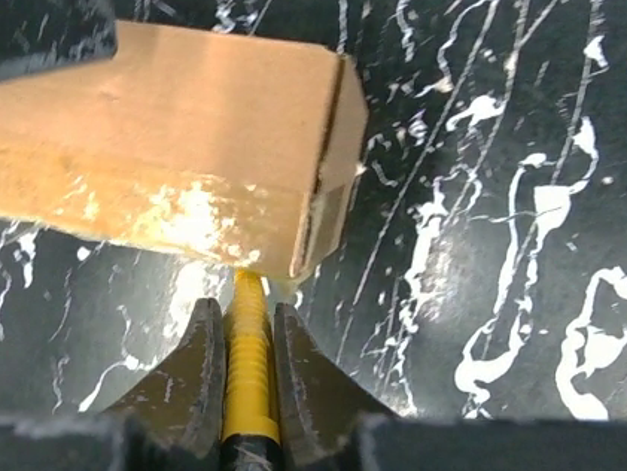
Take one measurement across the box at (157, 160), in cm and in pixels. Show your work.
Real span ≈ 6.1 cm
Edges: (139, 246), (185, 29)
Span in the image = √((185 − 139)² + (246 − 29)²) = 222 px
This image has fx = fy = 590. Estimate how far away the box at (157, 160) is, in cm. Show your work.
Depth = focal length × real span ÷ span in the image = 590 × 6.1 ÷ 222 = 16.2 cm
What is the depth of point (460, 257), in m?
0.245
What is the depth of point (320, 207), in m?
0.168
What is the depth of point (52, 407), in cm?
29.5
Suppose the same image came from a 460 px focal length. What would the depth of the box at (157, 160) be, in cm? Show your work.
Depth = focal length × real span ÷ span in the image = 460 × 6.1 ÷ 222 = 12.6 cm
